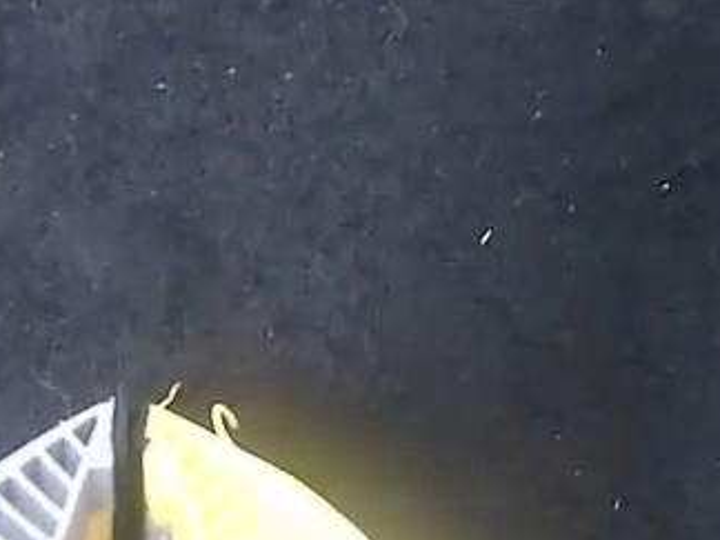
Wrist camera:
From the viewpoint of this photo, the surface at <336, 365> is 0.138 metres away.
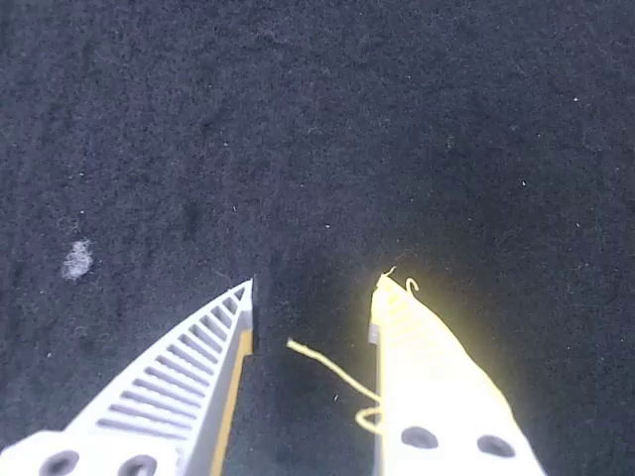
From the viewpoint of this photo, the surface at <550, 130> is 0.187 metres away.
